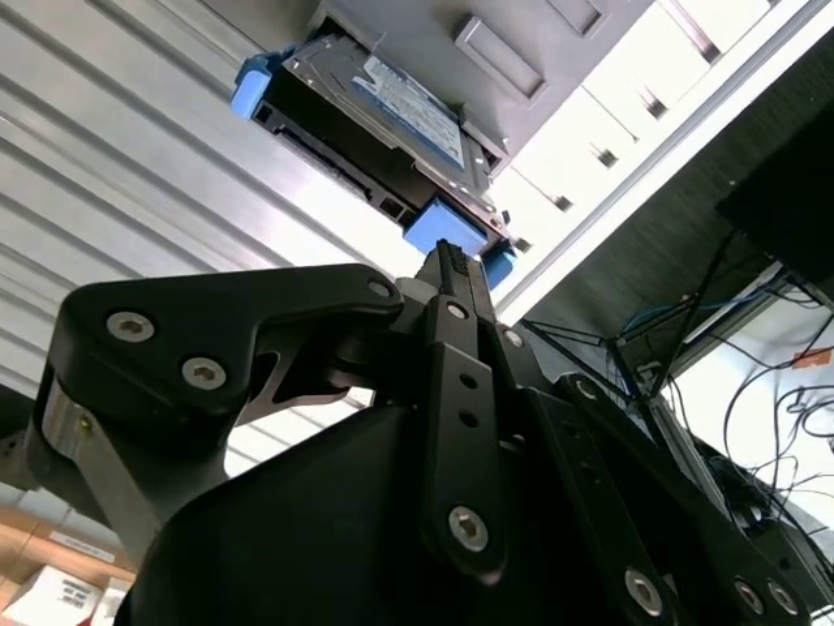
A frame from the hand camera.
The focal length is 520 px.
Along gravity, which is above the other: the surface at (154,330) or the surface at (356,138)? surface at (154,330)
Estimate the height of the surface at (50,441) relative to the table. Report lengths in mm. 277
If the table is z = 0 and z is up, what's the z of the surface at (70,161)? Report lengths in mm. 0
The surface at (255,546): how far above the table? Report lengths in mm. 301
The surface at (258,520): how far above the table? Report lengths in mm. 298
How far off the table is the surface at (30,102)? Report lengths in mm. 0
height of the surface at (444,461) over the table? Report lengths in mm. 285
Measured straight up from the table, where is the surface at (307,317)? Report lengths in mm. 254
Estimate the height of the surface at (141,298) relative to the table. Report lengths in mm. 266
